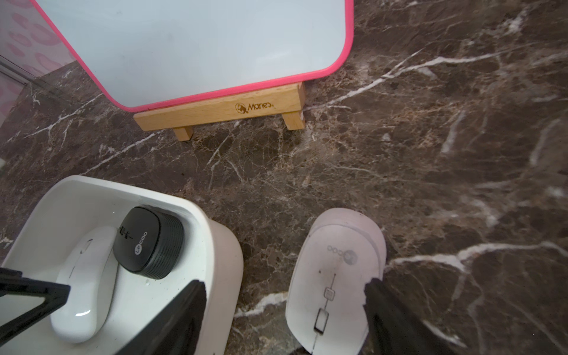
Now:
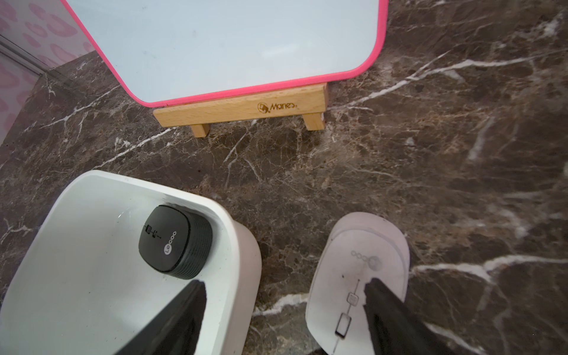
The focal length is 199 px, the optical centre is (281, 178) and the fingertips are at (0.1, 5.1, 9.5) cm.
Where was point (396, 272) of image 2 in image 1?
[371, 264]
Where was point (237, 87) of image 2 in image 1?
[216, 89]
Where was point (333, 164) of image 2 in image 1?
[314, 163]
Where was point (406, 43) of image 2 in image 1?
[382, 42]
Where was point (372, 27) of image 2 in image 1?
[340, 26]
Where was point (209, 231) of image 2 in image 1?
[180, 231]
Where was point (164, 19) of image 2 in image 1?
[139, 23]
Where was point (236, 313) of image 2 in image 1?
[211, 314]
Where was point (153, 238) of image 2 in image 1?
[126, 239]
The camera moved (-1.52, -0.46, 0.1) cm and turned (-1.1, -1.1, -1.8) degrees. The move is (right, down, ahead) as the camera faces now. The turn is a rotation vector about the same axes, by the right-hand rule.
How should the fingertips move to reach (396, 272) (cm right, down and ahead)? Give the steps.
Match in image 1: (371, 264)
Lens distortion: small
With the camera's turn undone = (371, 264) rotated by (1.1, 1.1, 1.8) degrees = (372, 263)
Disparity in x = 372 - 396 = -24 px
Pixels from centre = 372 - 281 = 91 px
Depth = (focal length * move right - pixels from centre * move ahead) / disparity = (199 * (-1.52) - 91 * 0.1) / (-24) = (-302.48 - 9.1) / (-24) = -311.58 / (-24) = 13.0 cm
Right of the camera ~ 7.6 cm
Down from the camera ~ 5.7 cm
Offset = (right, down, depth) - fingertips = (7.6, 5.7, 13.0) - (0.1, 5.1, 9.5) = (7.5, 0.6, 3.5) cm
If I closed now, would that point be between the fingertips? no
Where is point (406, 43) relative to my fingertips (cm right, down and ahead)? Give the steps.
Match in image 1: (382, 42)
Lens distortion: small, but non-square pixels can throw off triangulation
Estimated depth ~ 21.7 cm
Right of the camera ~ 13.7 cm
Down from the camera ~ -13.8 cm
Offset = (right, down, depth) - fingertips = (13.7, -13.8, 21.7) - (0.1, 5.1, 9.5) = (13.6, -18.9, 12.2) cm
If I closed now, would that point be between the fingertips? no
